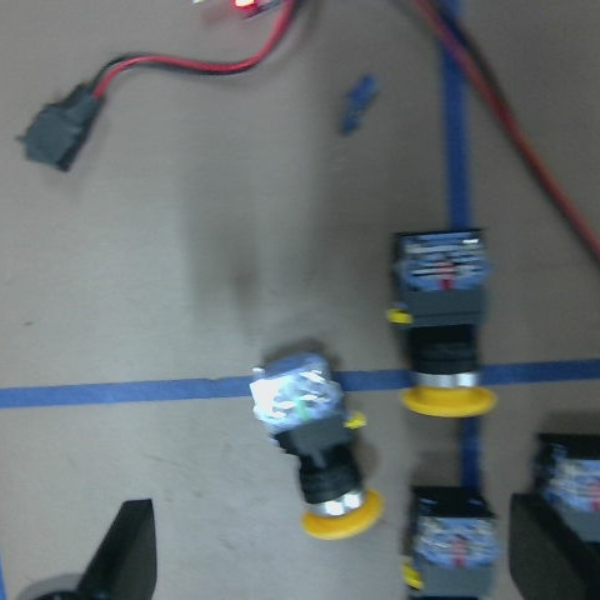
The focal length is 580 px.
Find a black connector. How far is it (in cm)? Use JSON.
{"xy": [58, 131], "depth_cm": 24.3}
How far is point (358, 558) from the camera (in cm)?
29.2
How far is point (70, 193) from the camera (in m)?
0.262
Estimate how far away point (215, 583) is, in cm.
29.4
